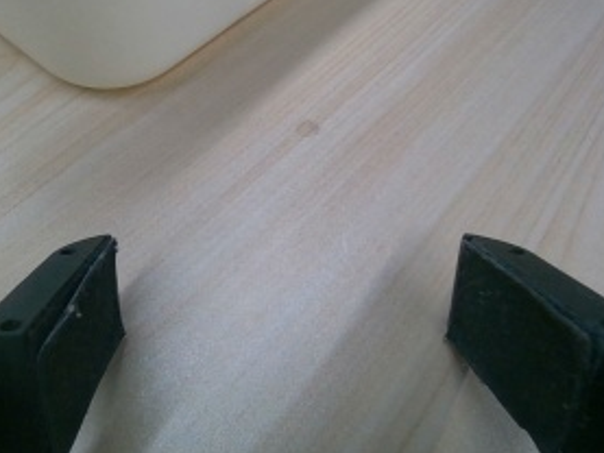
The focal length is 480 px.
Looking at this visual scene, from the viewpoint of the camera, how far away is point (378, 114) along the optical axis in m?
0.141

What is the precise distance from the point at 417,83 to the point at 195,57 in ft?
0.224

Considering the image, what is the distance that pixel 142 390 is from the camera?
0.095m

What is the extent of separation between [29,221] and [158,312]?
0.042 meters

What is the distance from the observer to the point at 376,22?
6.38 inches

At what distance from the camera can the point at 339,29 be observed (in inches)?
6.24

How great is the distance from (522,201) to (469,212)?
0.015 meters

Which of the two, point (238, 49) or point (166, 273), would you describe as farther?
point (238, 49)

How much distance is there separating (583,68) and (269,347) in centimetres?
13.4

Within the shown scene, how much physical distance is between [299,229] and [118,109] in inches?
2.50

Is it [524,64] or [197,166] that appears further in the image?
[524,64]

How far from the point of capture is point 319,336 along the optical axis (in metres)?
0.106

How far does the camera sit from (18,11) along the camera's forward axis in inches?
4.69

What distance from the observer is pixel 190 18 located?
128 millimetres

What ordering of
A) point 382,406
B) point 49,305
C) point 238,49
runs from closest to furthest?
1. point 49,305
2. point 382,406
3. point 238,49

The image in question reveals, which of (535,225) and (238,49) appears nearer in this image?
(535,225)

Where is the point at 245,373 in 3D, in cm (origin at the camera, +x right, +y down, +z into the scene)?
(-1.2, 3.1, 9.9)

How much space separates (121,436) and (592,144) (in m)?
0.144

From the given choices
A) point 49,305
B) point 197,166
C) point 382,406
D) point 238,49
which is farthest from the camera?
point 238,49

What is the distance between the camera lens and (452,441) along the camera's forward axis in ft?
0.323

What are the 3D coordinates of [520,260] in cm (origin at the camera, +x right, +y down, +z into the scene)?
(3.4, 0.5, 8.0)

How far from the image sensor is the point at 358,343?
0.348ft

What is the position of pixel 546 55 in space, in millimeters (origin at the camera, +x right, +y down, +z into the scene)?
(77, -54, 162)
